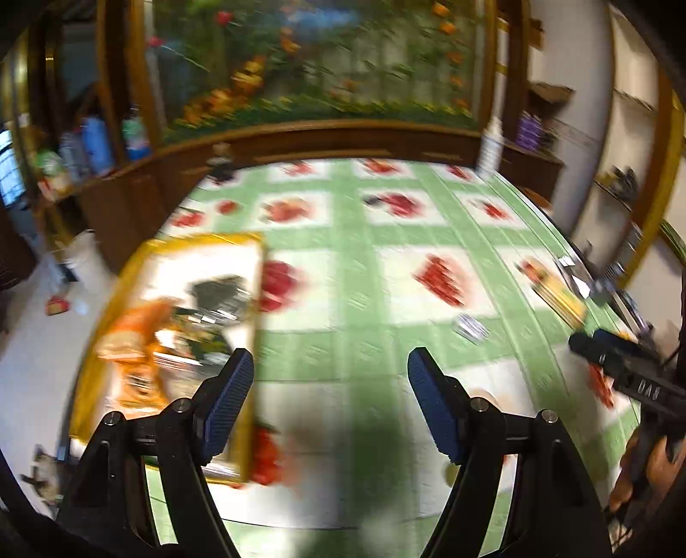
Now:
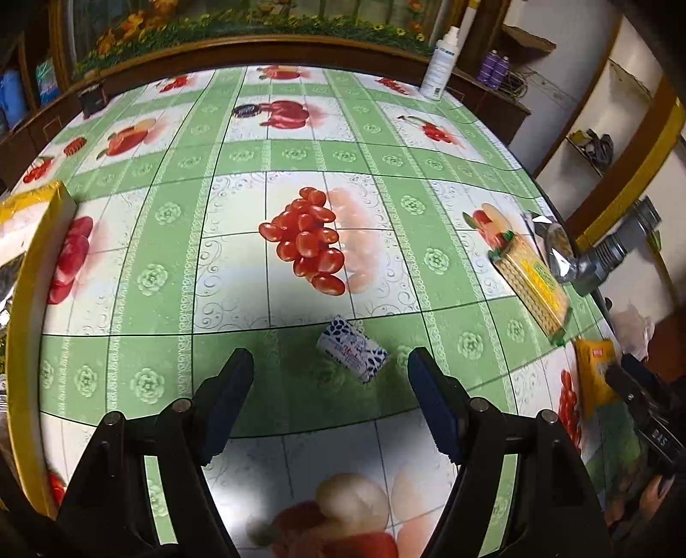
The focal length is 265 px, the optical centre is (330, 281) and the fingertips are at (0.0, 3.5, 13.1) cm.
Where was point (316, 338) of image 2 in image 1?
[453, 326]
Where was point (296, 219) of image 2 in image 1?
[430, 272]
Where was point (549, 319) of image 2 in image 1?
[573, 319]
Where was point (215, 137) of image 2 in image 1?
[361, 220]
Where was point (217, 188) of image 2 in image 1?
[379, 253]
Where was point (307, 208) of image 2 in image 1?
[434, 266]
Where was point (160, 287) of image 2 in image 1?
[366, 304]
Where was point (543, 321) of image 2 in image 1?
[569, 320]
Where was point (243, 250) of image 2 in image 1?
[407, 286]
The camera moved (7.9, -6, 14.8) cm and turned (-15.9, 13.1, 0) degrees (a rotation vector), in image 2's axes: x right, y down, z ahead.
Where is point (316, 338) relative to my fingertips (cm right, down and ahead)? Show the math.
Match in image 1: (453, 326)
Lens distortion: too large to triangulate
Depth by eye ≈ 14.5 cm
Right of the camera = (x - centre x) * depth / focal length = (316 - 330) * 14.5 / 265 = -0.8 cm
Down from the camera = (y - centre y) * depth / focal length = (338 - 281) * 14.5 / 265 = 3.1 cm
From the fingertips = (right, down, depth) - fingertips = (-0.8, 3.1, 14.5) - (0.0, 3.5, 13.1) = (-0.8, -0.4, 1.4) cm
Between the fingers? maybe
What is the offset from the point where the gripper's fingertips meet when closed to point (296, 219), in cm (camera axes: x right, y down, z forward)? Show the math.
Match in image 1: (430, 272)
Lens distortion: too large to triangulate
Depth by eye ≈ 18.4 cm
Right of the camera = (x - centre x) * depth / focal length = (296 - 330) * 18.4 / 265 = -2.4 cm
Down from the camera = (y - centre y) * depth / focal length = (219 - 281) * 18.4 / 265 = -4.3 cm
From the fingertips = (right, down, depth) - fingertips = (-2.4, -4.3, 18.4) - (0.0, 3.5, 13.1) = (-2.4, -7.8, 5.3) cm
Between the fingers? no
